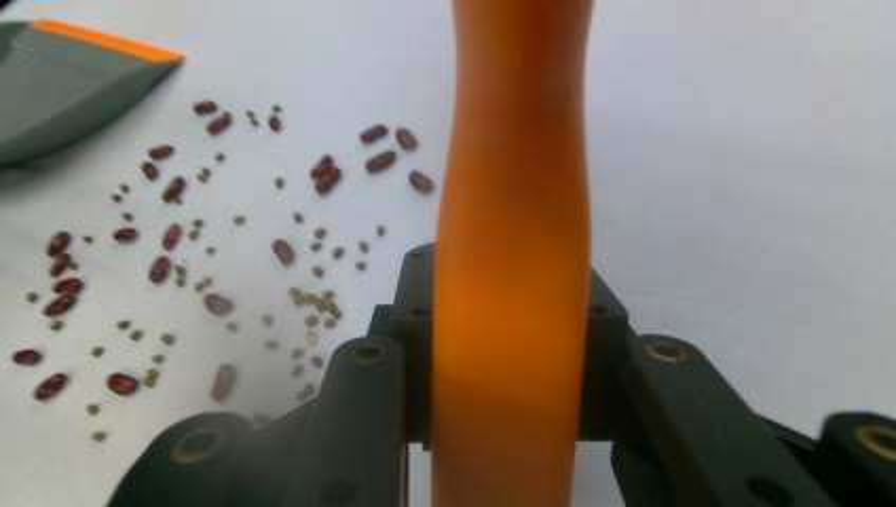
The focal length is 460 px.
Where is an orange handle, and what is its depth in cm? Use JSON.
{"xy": [514, 241], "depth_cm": 7.1}
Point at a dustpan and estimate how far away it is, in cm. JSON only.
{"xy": [79, 72], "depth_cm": 34.1}
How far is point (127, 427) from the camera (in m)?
0.21
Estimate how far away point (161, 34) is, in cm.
35.0
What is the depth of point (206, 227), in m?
0.25
